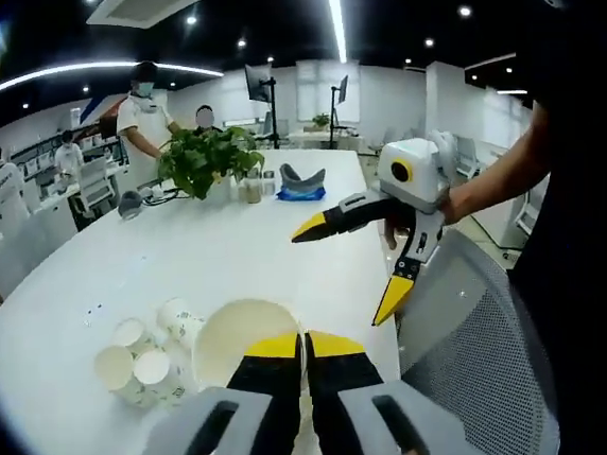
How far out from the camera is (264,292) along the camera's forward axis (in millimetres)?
414

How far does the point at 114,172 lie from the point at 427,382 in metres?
3.447

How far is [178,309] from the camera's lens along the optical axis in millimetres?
284

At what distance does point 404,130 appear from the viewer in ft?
15.694

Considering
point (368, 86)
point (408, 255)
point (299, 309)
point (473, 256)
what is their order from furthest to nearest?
point (368, 86) → point (299, 309) → point (473, 256) → point (408, 255)

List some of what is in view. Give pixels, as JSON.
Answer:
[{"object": "person", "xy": [576, 186]}]

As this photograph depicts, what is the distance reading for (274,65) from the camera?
4.769 m

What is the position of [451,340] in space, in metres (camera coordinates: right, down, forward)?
(0.238, 0.182, 0.268)

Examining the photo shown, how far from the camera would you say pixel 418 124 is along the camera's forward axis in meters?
4.739

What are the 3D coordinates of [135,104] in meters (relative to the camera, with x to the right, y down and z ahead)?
(-1.134, -0.833, 1.023)

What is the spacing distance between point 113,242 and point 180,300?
0.540 meters

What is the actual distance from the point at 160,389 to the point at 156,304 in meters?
0.244

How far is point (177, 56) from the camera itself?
328.1 cm

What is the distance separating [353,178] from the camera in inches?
42.16

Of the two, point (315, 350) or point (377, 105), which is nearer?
point (315, 350)

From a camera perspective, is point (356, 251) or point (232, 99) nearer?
point (356, 251)

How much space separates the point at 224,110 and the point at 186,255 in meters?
5.997

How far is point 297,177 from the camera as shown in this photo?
86.9 centimetres
